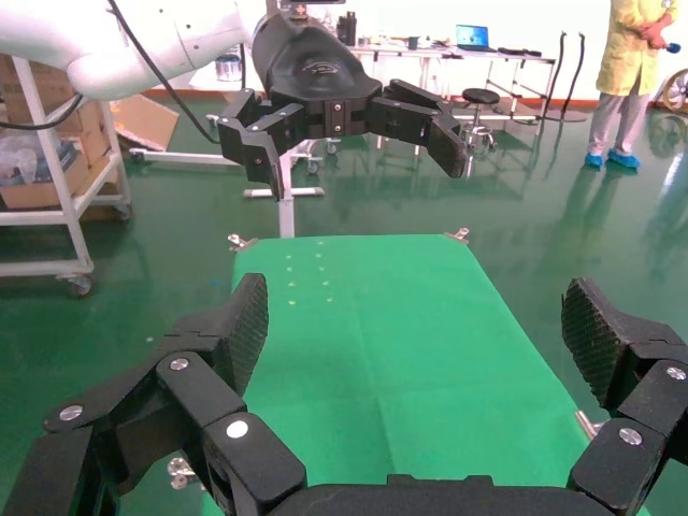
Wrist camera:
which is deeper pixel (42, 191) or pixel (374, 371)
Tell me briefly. I think pixel (42, 191).
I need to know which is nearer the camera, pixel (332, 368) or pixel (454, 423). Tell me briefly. Pixel (454, 423), I think.
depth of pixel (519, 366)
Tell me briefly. Roughly 84.9 centimetres from the viewpoint.
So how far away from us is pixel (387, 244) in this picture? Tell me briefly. 124.7 centimetres or so.
